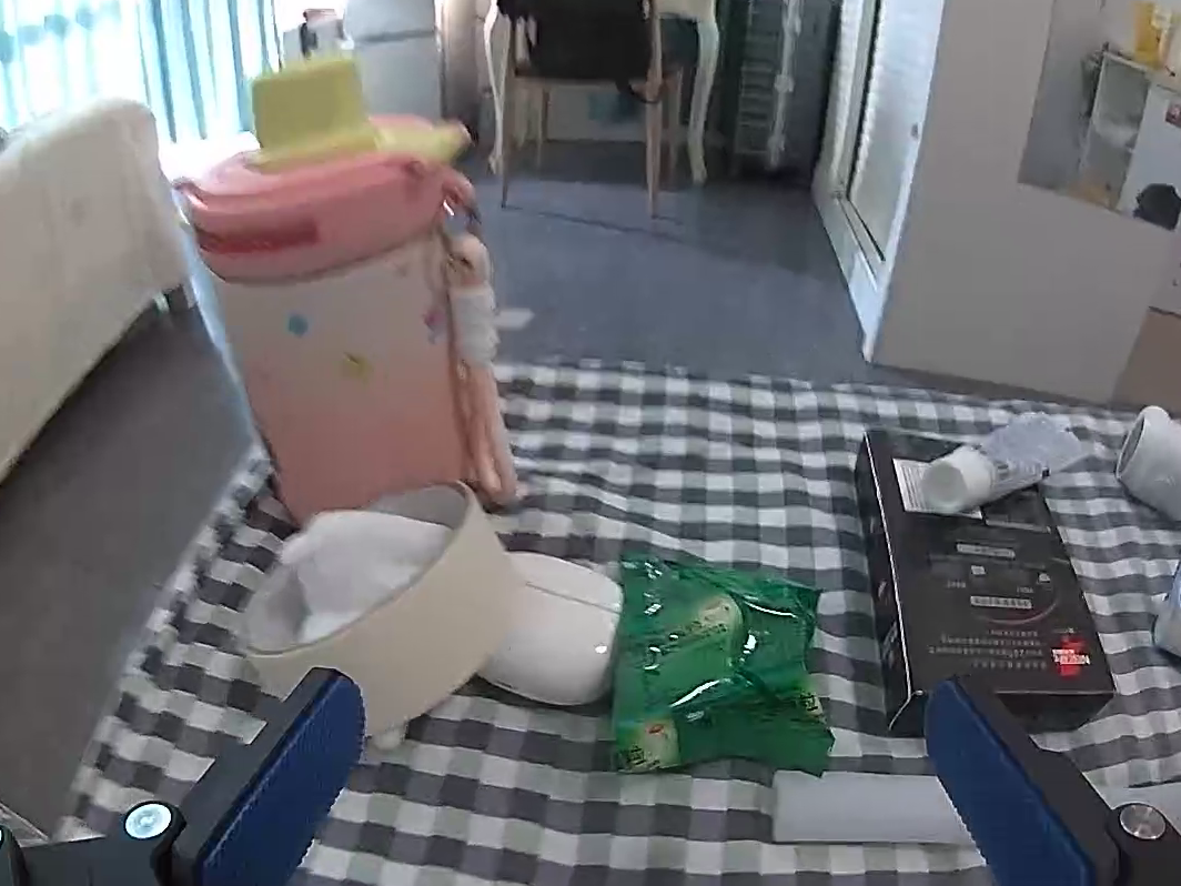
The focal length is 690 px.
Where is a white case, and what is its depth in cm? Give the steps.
Location: (559, 633)
Endpoints: (538, 702), (571, 562)
Apparent size = √((571 - 538)² + (702 - 562)²) = 144 px
Real size ≈ 4.5 cm
Depth = focal length · real size / apparent size = 690 · 4.5 / 144 = 21.6 cm
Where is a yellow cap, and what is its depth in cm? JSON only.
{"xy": [309, 109], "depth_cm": 15.7}
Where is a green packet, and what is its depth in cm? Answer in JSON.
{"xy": [715, 677], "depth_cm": 17.9}
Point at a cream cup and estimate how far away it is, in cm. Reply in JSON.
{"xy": [392, 608], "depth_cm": 15.4}
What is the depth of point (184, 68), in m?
2.35
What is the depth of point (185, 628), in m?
0.19
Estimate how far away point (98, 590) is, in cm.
81.5
